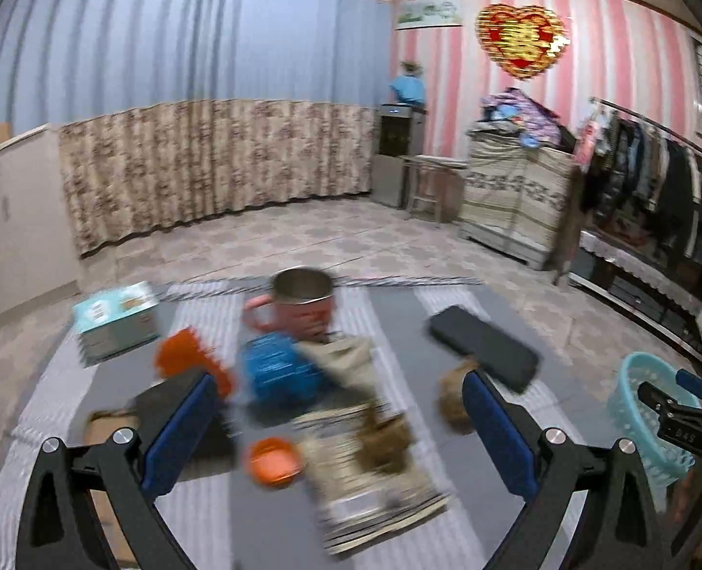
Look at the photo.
Quick one: depth of the surface at x=254, y=409, in meters? -> Around 0.25 m.
How far would I have to move to get from the surface at x=123, y=135 to the surface at x=254, y=409 in a straight line, in meters? -> Around 2.13 m.
Which one's nearer, the surface at x=372, y=219 or the surface at x=123, y=135? -> The surface at x=123, y=135.
The surface at x=520, y=235 closer than 3 m to the lens? (Y/N) -> Y.
How far away does the surface at x=119, y=348 sit from the point where this was shot, in meters? -> Around 0.27 m.
Give the depth of the surface at x=227, y=365 relative to the camera. (Unit: meters) -> Around 0.29 m.
What's the z-distance of the surface at x=112, y=220 from the camera, in meters? -> Around 1.58 m.
How far apart are the surface at x=119, y=348 and the surface at x=372, y=219 in real space, point to point, in meters? -> Around 2.28 m.
